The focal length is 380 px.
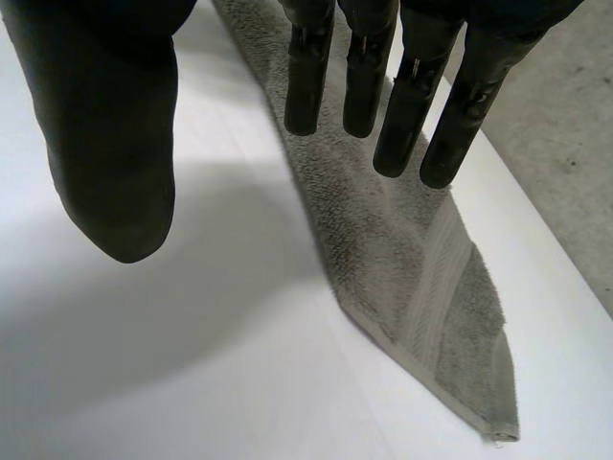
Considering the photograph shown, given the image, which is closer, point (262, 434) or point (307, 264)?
point (262, 434)

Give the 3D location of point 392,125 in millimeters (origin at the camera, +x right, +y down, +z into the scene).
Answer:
(33, -38, 141)

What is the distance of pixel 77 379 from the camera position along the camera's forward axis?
0.427ft

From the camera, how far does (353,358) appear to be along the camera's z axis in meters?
0.208

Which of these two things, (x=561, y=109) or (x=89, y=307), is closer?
(x=89, y=307)

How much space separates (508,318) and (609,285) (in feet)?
1.120

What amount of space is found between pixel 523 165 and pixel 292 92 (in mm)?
589

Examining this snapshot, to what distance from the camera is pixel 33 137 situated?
0.529ft

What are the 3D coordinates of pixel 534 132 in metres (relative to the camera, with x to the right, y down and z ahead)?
(0.367, -0.149, 0.592)

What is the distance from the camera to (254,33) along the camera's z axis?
281mm

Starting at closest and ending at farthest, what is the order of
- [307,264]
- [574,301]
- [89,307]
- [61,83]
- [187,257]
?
[61,83] < [89,307] < [187,257] < [307,264] < [574,301]

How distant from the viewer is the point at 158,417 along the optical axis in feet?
0.452

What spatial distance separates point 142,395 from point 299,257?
0.109 metres

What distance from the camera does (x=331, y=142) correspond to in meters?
0.273

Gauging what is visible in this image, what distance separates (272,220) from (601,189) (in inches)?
22.10

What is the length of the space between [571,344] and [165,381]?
44.0cm

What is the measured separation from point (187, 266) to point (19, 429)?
8.1 cm

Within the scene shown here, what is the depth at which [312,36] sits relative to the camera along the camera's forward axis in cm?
13.1

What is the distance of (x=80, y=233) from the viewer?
0.504 ft

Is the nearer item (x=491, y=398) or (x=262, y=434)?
(x=262, y=434)

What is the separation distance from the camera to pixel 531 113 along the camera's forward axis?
59.1 centimetres

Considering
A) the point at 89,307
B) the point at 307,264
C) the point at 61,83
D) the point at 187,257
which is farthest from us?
the point at 307,264

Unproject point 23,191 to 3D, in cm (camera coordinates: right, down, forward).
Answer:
(-11.1, -1.4, 14.8)
